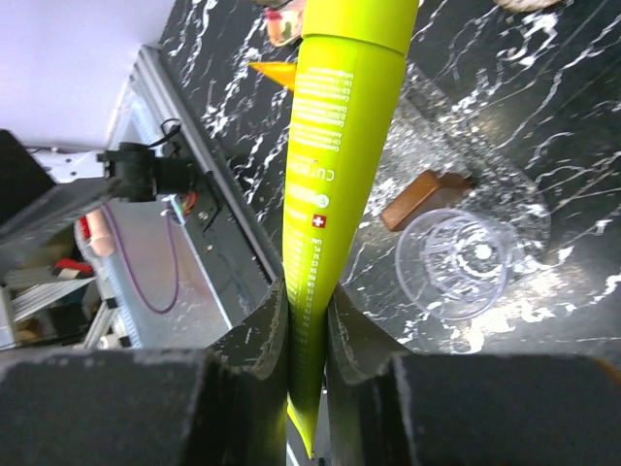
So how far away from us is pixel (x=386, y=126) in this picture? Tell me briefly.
Approximately 100 mm.
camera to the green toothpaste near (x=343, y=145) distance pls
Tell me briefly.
Maybe 97 mm.
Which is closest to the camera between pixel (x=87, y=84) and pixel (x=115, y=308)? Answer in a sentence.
Pixel (x=87, y=84) is closest.
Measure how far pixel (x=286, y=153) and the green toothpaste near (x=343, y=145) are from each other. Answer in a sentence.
They're about 425 mm apart.
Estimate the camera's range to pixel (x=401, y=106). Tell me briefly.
Roughly 393 mm.
